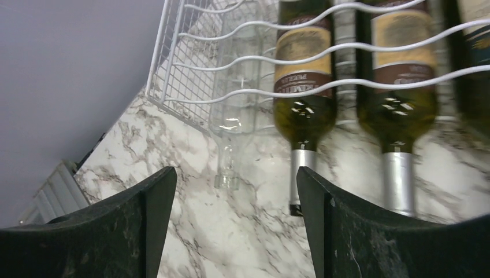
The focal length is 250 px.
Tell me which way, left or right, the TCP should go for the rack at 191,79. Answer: left
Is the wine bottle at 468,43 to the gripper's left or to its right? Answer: right
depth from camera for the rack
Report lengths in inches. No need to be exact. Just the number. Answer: 17
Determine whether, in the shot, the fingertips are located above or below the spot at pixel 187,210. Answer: above
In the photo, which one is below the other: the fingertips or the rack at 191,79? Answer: the fingertips
